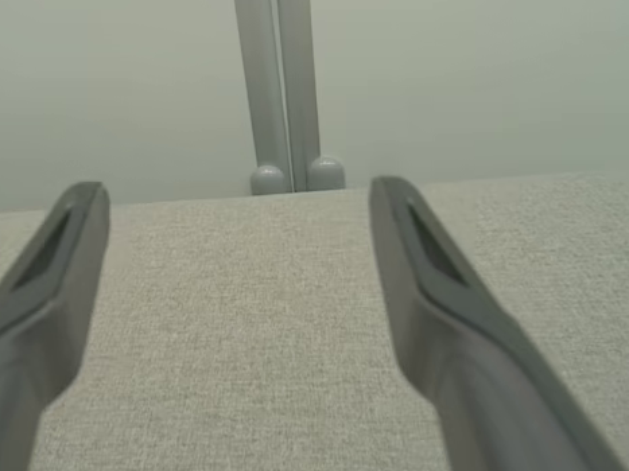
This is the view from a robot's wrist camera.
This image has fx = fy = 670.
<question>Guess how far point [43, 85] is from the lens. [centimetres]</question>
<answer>67.9 centimetres</answer>
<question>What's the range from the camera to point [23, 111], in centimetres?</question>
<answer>69.4 centimetres</answer>
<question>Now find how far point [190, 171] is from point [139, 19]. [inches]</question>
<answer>7.1 inches</answer>
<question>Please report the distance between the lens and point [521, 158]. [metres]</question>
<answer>0.752 metres</answer>
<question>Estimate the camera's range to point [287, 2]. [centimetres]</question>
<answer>64.9 centimetres</answer>
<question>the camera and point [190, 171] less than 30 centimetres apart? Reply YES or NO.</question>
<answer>NO</answer>
